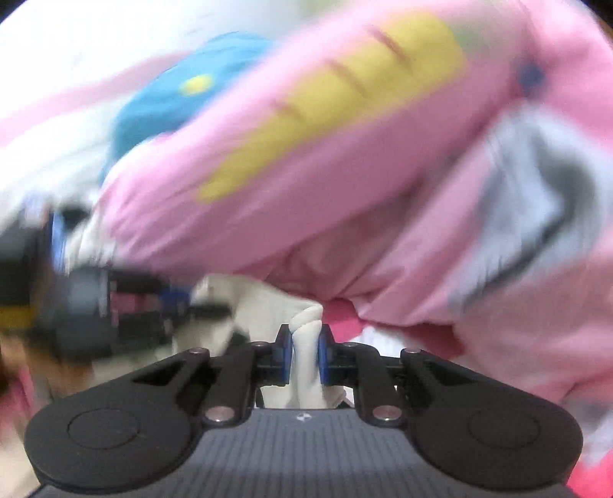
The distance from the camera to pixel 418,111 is 188 mm.
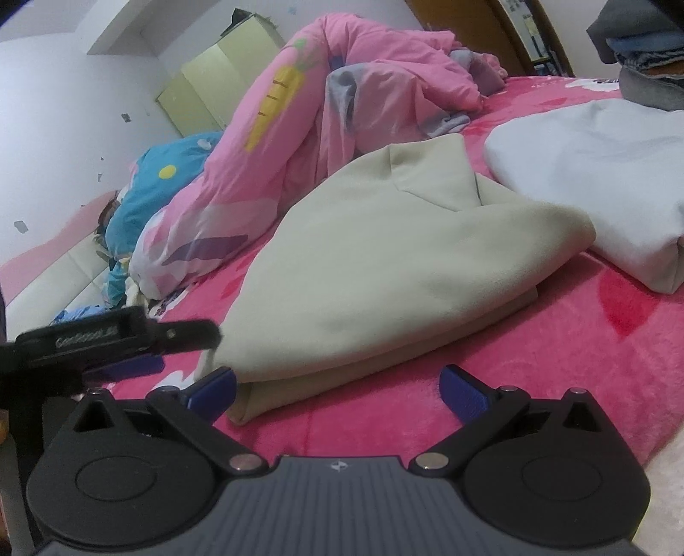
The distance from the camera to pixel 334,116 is 590 mm.
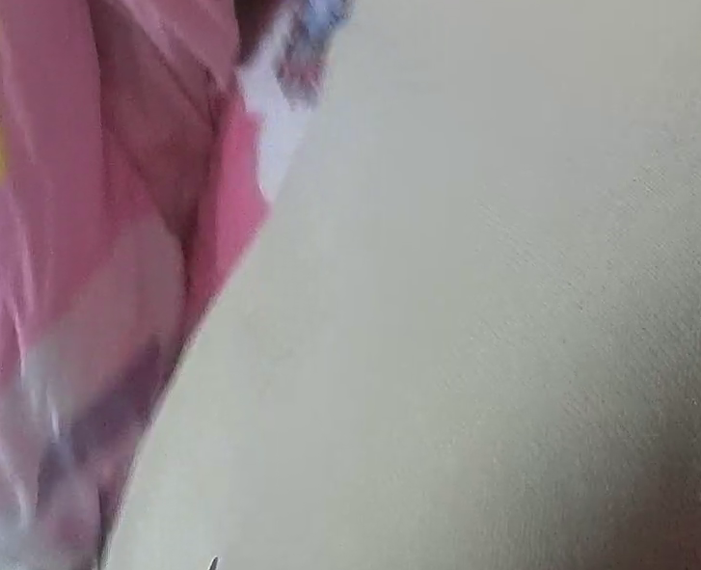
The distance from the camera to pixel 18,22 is 474 mm.
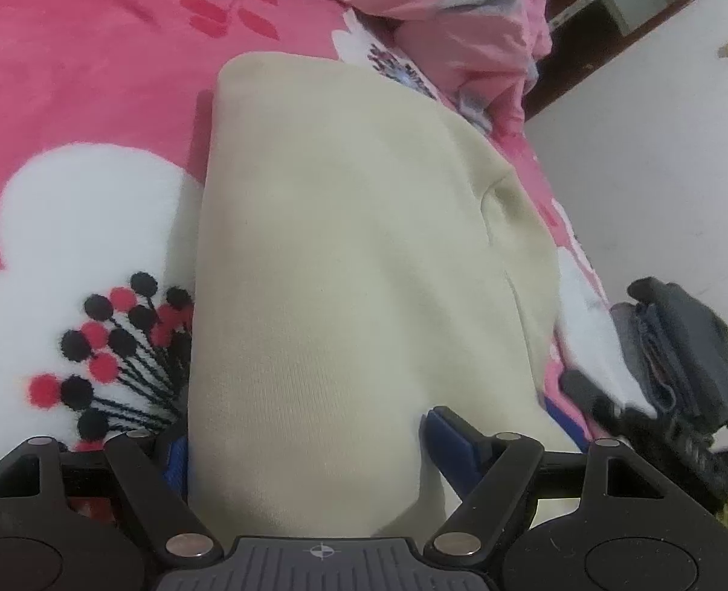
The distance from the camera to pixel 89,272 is 129 mm.
